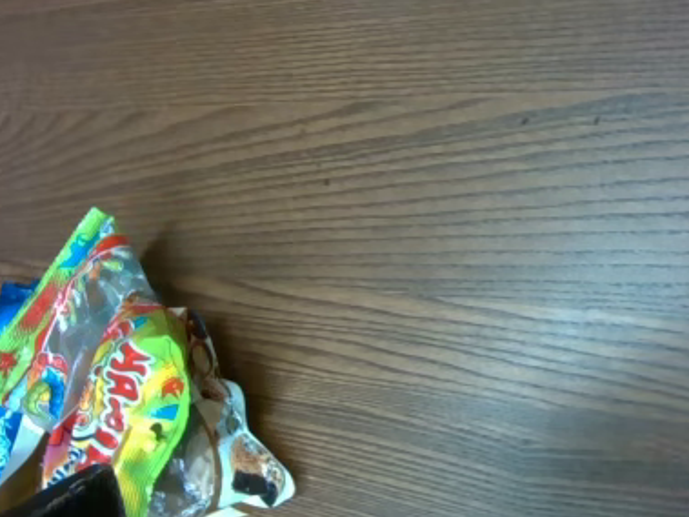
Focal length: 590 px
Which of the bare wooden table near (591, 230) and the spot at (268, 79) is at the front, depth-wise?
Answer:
The bare wooden table near (591, 230)
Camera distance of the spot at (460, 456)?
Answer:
32.1 centimetres
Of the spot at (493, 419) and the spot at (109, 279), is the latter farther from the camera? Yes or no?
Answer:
Yes
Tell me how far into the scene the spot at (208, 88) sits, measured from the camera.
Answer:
43.8 centimetres
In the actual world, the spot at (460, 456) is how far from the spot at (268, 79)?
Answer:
27.7 centimetres
